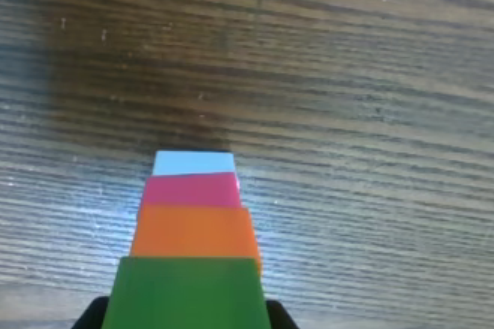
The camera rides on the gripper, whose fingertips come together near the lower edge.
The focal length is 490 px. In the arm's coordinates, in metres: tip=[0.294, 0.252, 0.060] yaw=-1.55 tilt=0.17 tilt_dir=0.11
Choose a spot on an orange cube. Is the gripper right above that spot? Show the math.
Orange cube: at (180, 231)
Going straight down, the gripper lands at: (184, 327)
Gap right in the image ~ -0.002 m
Gap up in the image ~ 0.014 m
Image right, in the arm's axes = (cos(yaw), sin(yaw)) = (cos(-1.55), sin(-1.55)) = (0.021, -1.000)
Image up, in the arm's axes = (-sin(yaw), cos(yaw)) = (1.000, 0.021)
Move = gap right * image right + gap up * image up = -0.002 * (0.021, -1.000) + 0.014 * (1.000, 0.021) = (0.014, 0.002) m
New position = tip + move = (0.294, 0.252) + (0.014, 0.002) = (0.308, 0.254) m
Length of the move = sqrt(0.014**2 + 0.002**2) = 0.014 m
Lined up (within 0.02 m)? 0.014 < 0.02, so yes
